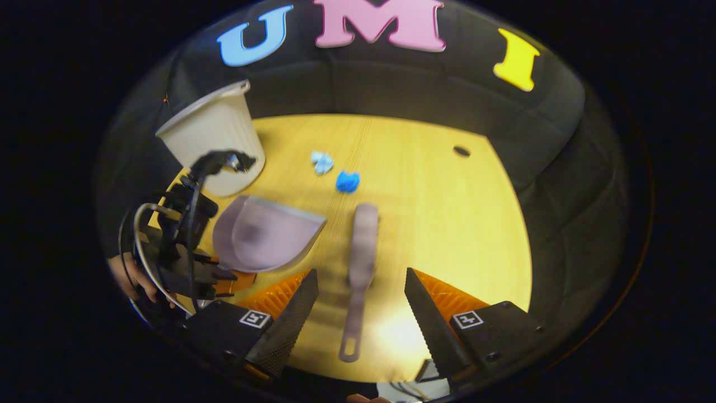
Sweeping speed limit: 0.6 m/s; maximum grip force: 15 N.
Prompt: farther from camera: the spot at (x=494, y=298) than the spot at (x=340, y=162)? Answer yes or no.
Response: no

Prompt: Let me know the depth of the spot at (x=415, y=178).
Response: ~35.0 centimetres

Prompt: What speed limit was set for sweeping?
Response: The sweeping speed limit is 0.6 m/s.

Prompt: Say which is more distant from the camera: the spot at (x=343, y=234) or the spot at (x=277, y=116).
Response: the spot at (x=277, y=116)

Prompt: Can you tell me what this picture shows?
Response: A fisheye view from a gripper over a light wooden table holding a dustpan, a brush, a white bin and some crumpled blue pieces, with big coloured letters on the dark backdrop behind.

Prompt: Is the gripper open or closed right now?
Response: It's open

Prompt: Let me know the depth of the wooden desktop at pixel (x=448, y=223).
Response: ~28.9 centimetres

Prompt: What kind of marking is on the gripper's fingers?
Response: Black and white square tags

